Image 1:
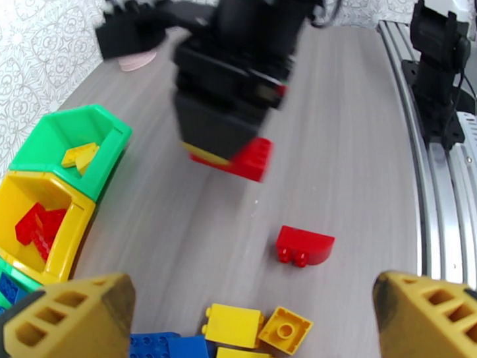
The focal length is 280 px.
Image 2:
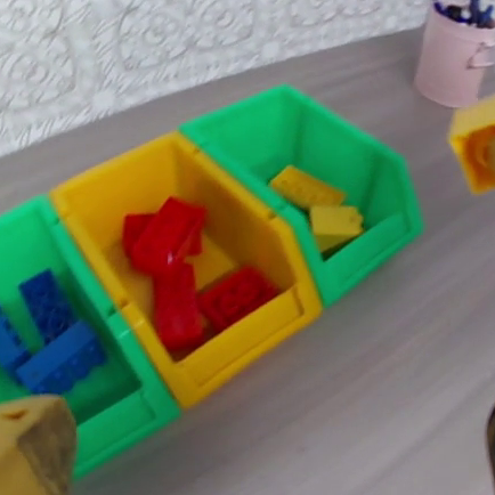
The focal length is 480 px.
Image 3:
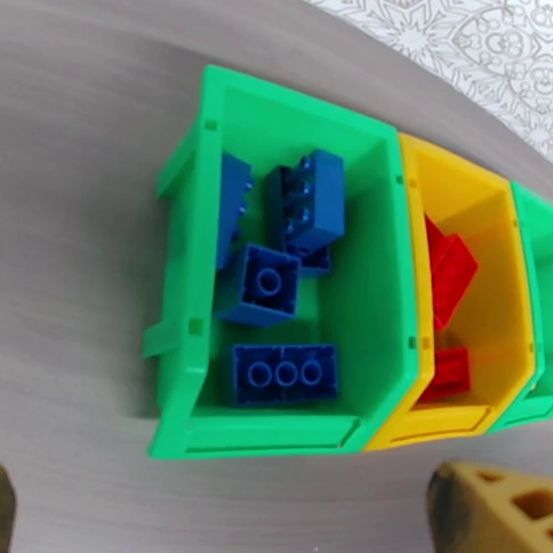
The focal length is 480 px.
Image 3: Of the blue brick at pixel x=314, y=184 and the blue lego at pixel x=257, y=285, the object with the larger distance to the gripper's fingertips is the blue brick.
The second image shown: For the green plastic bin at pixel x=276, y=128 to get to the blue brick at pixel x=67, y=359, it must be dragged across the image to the left.
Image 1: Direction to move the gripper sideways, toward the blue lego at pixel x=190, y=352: left.
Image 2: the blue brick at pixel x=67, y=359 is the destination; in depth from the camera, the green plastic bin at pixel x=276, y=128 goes closer
